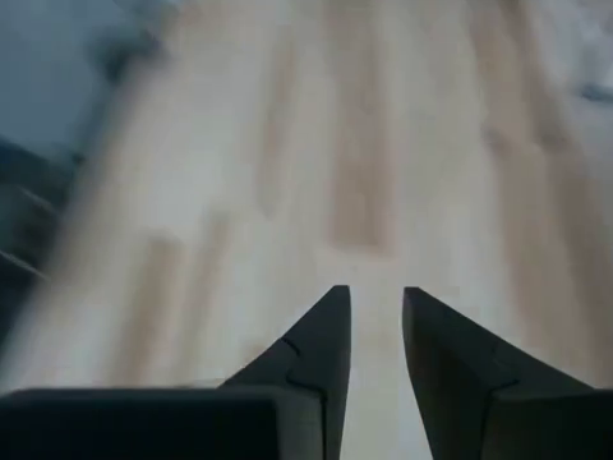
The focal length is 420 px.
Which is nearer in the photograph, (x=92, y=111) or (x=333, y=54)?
(x=92, y=111)

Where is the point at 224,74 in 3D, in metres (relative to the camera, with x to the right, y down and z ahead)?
(-0.073, -0.139, 0.378)

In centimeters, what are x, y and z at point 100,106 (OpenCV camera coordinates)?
(-16.8, -10.1, 35.2)

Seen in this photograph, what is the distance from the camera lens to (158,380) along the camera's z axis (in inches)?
10.04

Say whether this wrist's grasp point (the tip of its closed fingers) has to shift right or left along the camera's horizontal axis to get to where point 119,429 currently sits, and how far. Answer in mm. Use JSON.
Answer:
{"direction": "left", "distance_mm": 35}

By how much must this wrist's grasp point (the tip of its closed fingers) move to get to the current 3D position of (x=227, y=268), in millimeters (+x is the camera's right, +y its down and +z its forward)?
(-72, 8, 183)

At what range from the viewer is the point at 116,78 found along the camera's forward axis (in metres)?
0.368

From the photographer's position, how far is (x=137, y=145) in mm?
336

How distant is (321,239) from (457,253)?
10.3 cm

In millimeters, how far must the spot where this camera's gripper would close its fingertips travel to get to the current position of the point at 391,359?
175

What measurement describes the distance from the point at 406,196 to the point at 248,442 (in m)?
0.306

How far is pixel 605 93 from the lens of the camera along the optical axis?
39.8cm

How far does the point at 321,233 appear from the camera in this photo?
0.308 meters

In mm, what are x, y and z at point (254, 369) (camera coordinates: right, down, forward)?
(-8, 22, 65)

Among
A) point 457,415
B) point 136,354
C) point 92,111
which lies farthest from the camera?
point 92,111

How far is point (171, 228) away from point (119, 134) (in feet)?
0.318

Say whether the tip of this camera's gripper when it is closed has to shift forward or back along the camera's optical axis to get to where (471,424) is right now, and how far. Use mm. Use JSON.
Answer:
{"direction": "back", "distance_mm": 45}

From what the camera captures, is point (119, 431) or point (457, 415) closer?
point (119, 431)

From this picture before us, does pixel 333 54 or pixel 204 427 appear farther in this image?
pixel 333 54

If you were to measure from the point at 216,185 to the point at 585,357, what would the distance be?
0.959 feet

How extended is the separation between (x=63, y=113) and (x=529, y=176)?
388 millimetres

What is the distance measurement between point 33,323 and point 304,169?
208 mm

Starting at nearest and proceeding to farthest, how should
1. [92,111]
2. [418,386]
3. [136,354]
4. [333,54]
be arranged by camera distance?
[418,386] < [136,354] < [92,111] < [333,54]

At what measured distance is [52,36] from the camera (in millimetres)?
386

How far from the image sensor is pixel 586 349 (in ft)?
0.902

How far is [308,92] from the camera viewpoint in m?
0.374

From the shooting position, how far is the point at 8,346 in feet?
0.853
